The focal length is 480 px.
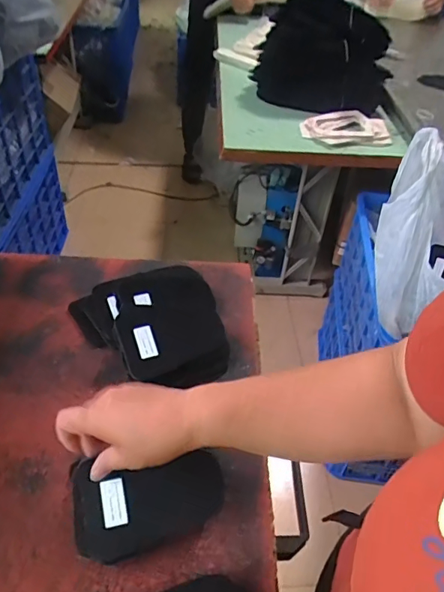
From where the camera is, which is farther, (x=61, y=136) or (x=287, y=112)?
(x=61, y=136)

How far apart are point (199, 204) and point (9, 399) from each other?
1688mm

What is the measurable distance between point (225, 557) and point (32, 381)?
30.7cm

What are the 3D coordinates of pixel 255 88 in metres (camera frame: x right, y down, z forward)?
(0.096, -0.602, 1.374)

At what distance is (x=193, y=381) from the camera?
587mm

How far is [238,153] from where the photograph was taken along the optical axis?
3.954ft

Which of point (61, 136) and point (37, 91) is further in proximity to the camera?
point (61, 136)

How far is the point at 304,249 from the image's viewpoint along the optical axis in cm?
174.7

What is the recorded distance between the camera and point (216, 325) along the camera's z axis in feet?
2.069

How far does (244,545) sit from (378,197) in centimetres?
107.6

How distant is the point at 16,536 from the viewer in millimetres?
462

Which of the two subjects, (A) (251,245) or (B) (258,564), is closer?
(B) (258,564)

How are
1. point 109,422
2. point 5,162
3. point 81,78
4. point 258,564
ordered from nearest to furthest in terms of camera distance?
point 109,422 → point 258,564 → point 5,162 → point 81,78

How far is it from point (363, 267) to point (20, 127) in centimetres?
111.9

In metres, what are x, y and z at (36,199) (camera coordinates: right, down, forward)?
(-0.631, -0.328, 1.618)

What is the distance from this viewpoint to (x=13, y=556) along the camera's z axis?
448 millimetres

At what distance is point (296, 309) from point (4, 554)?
1.559 m

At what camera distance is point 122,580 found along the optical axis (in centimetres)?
44.0

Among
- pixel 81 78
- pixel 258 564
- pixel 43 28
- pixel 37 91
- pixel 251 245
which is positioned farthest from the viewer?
pixel 81 78

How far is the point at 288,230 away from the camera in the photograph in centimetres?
174.8

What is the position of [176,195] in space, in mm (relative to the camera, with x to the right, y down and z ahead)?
(-229, -509, 2401)

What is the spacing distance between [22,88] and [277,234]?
95.7 cm

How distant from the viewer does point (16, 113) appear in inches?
56.45
